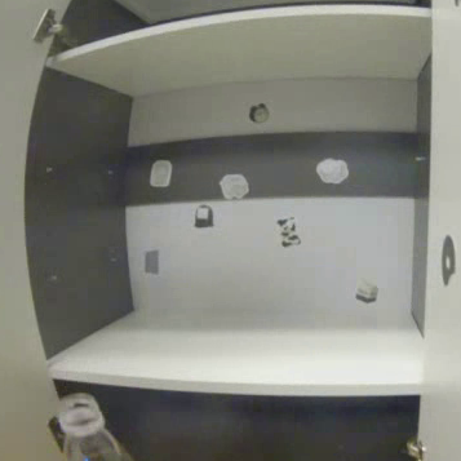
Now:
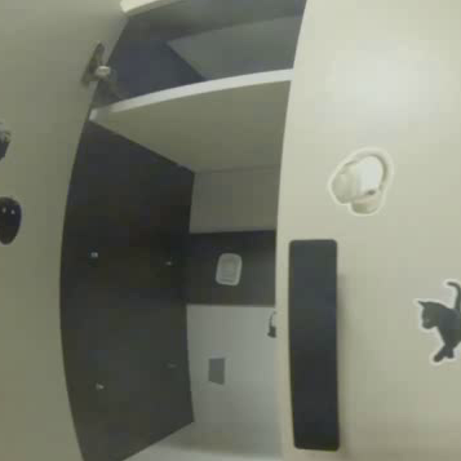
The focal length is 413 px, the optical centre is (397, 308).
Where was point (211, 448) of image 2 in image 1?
[150, 328]
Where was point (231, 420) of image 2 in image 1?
[167, 304]
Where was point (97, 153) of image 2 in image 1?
[51, 91]
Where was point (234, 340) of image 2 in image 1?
[166, 234]
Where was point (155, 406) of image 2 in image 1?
[100, 295]
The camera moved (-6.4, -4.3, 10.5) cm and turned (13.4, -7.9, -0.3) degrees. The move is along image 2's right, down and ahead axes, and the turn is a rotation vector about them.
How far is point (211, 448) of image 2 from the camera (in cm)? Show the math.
Match in image 1: (150, 328)
Lens distortion: too large to triangulate
Estimated depth ≈ 47.2 cm
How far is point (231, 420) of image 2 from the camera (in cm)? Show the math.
Match in image 1: (167, 304)
Lens distortion: too large to triangulate
Estimated depth ≈ 57.3 cm
